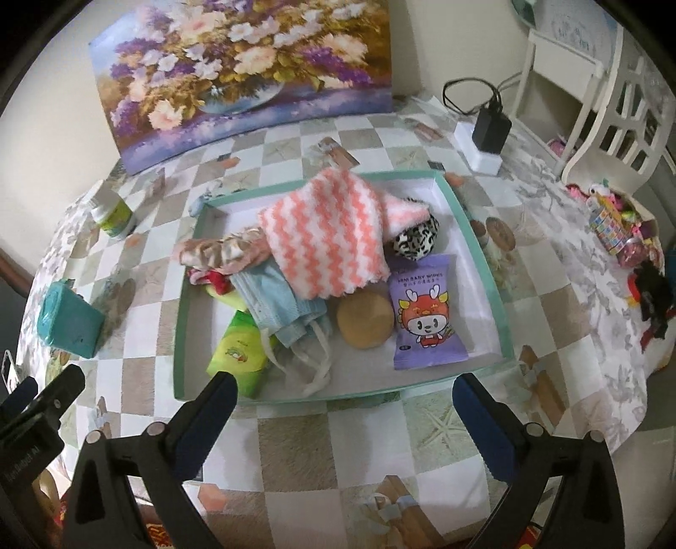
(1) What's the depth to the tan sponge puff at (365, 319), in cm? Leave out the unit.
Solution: 21.9
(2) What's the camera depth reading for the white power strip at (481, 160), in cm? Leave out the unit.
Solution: 31.3
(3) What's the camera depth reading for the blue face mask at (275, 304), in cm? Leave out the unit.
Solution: 21.2
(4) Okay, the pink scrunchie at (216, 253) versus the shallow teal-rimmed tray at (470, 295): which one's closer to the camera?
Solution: pink scrunchie
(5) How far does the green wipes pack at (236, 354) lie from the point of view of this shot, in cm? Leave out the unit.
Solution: 20.0
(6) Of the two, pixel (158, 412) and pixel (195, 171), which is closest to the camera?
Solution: pixel (158, 412)
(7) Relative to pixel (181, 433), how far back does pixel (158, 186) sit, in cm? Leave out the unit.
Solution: 30.1
